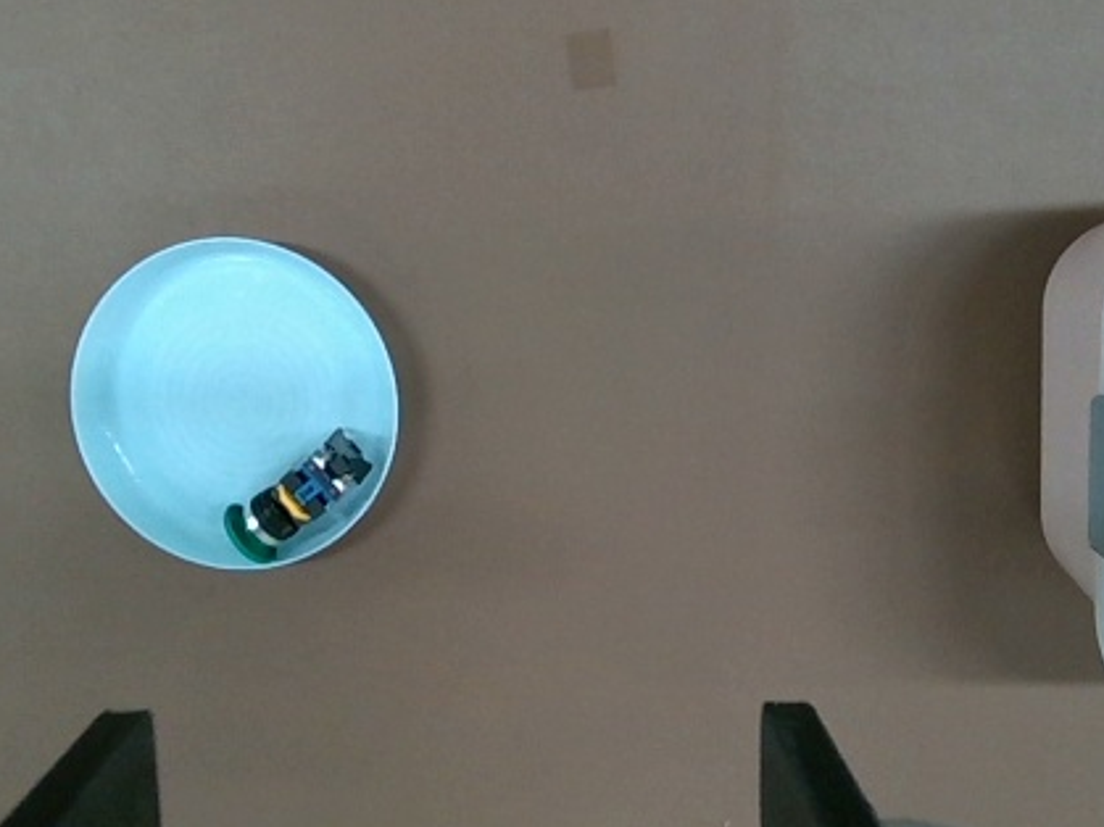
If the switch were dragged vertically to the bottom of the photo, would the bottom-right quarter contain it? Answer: No.
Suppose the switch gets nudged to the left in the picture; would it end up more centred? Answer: No.
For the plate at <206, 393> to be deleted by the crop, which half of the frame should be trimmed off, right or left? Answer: Left.
